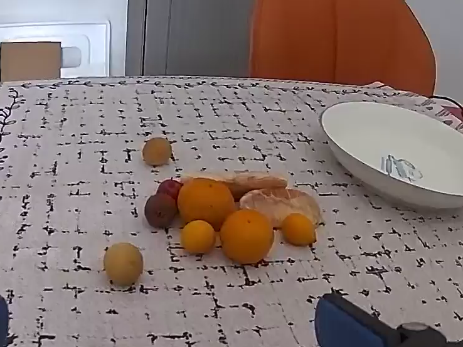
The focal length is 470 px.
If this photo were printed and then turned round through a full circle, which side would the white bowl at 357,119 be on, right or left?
Right
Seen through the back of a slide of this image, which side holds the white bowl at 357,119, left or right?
Left
